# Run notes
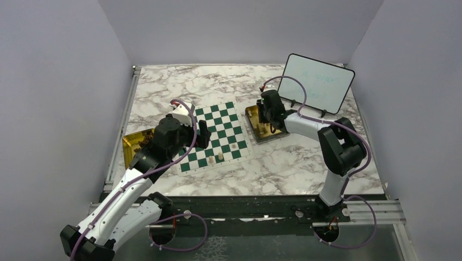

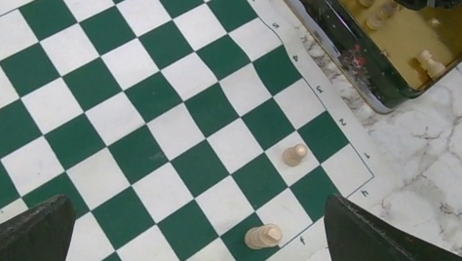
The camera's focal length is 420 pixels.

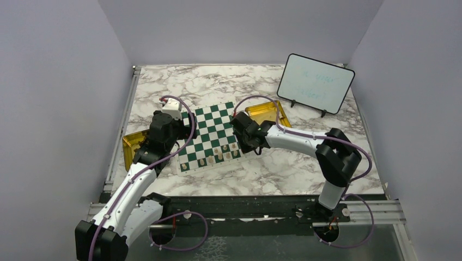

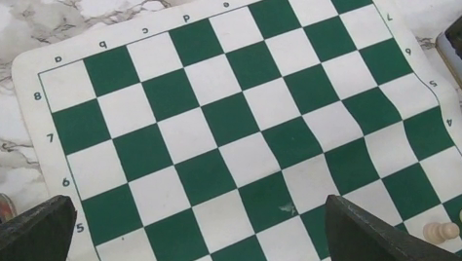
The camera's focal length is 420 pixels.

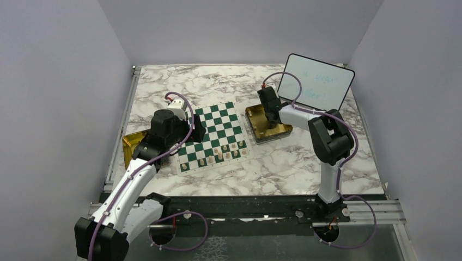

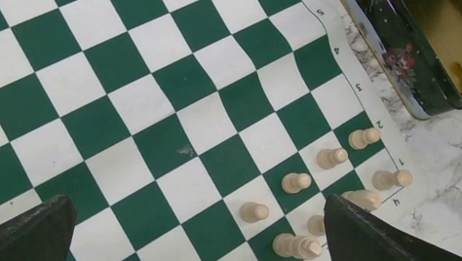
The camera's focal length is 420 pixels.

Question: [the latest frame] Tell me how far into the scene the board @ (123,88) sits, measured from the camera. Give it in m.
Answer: 0.312

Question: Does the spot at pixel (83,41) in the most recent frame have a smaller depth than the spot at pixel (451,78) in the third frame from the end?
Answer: yes

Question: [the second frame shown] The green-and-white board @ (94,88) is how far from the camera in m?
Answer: 0.353

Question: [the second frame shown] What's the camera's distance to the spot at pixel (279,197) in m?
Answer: 0.360

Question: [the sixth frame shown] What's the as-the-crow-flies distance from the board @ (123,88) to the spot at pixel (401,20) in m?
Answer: 0.221

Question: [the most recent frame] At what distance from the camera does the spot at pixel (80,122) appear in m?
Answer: 0.298

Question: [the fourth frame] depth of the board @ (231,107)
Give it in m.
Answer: 0.343

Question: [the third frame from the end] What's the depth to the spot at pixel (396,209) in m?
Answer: 0.330

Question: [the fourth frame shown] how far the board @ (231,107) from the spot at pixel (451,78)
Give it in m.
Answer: 0.198

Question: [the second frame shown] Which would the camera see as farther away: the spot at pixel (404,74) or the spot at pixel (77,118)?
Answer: spot at pixel (404,74)

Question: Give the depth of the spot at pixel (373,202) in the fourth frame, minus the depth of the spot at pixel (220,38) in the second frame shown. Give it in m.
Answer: -0.061

